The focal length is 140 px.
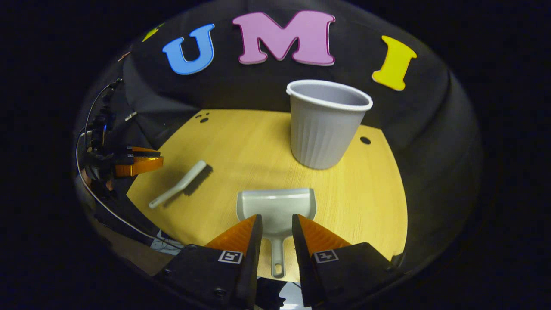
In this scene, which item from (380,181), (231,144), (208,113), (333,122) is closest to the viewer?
(333,122)

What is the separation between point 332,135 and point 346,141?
53mm

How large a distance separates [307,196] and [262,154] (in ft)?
0.784

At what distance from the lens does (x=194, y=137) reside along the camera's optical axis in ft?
1.973

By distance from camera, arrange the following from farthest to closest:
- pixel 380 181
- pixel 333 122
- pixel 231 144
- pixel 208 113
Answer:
pixel 208 113 → pixel 231 144 → pixel 380 181 → pixel 333 122

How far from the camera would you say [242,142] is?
0.556 meters

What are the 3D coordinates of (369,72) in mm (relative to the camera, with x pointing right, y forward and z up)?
(349, 325, 361)

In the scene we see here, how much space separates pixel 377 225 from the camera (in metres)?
0.268

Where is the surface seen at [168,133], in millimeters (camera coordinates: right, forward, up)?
(-721, 699, 191)

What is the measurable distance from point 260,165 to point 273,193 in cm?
13.9

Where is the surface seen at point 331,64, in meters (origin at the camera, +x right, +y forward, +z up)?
(0.199, 0.359, 0.388)

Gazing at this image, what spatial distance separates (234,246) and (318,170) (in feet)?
1.274

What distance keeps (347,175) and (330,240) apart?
36.7 centimetres

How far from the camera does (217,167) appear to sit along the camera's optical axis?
18.11 inches

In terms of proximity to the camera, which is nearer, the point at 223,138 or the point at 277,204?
the point at 277,204

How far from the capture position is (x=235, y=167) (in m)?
0.459

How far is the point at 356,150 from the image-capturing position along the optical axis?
0.484 meters

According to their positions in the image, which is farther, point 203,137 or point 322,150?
point 203,137

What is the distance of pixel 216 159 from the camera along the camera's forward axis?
1.607 feet

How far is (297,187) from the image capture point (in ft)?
1.284

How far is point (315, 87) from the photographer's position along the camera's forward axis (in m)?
0.377

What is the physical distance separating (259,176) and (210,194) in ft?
0.564
